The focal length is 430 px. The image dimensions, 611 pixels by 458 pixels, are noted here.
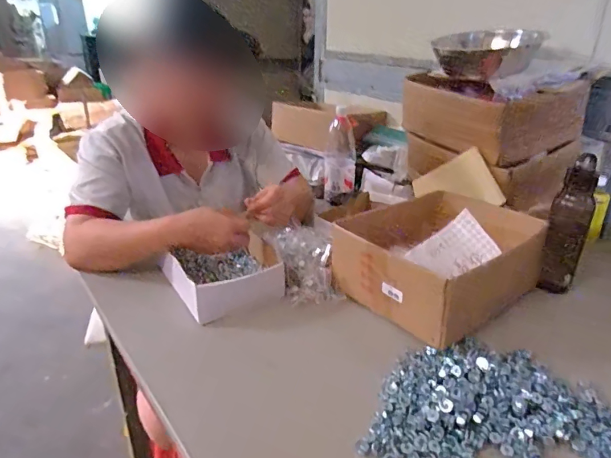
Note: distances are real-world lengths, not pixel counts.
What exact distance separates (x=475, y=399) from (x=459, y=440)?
5.8cm

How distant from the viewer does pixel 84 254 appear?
76.2 cm

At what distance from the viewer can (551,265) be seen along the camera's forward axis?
0.734 metres

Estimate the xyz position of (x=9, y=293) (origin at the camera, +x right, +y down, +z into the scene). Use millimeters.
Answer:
(-1250, 274, 1931)

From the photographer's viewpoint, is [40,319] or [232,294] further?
[40,319]

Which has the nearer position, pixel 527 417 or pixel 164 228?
pixel 527 417

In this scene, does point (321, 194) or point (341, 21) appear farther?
point (341, 21)

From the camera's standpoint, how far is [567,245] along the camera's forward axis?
2.335ft

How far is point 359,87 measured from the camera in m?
1.467

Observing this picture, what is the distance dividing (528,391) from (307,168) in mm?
976

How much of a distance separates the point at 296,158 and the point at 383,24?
611mm

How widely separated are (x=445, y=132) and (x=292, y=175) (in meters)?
0.368

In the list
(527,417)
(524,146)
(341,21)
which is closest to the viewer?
(527,417)

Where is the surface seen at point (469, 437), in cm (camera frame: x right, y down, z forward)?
(18.5, 23.4, 46.8)

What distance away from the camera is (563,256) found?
0.720m

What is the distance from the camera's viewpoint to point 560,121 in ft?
2.578

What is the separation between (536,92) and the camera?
29.65 inches

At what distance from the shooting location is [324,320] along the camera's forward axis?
740 millimetres

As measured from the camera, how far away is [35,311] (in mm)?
1831

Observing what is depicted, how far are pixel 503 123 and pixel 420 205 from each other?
0.217m

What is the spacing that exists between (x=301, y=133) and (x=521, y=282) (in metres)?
0.977

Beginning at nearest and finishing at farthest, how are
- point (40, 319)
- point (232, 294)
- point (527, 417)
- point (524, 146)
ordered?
1. point (527, 417)
2. point (232, 294)
3. point (524, 146)
4. point (40, 319)

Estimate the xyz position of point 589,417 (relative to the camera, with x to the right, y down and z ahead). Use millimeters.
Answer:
(339, 226, 487)
